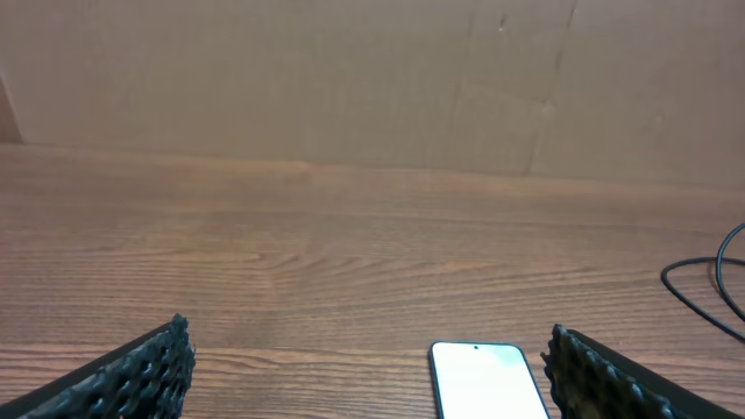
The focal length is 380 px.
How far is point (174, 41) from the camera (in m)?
0.528
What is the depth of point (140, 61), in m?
0.538
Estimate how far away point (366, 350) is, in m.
0.302
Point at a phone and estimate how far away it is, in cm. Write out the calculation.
Pixel: (484, 383)
Edges: (433, 380), (533, 380)
Span in the image = 533 − 433 = 100 px
Physical span ≈ 7.7 cm
Depth = focal length × physical span / span in the image = 380 × 7.7 / 100 = 29.3 cm
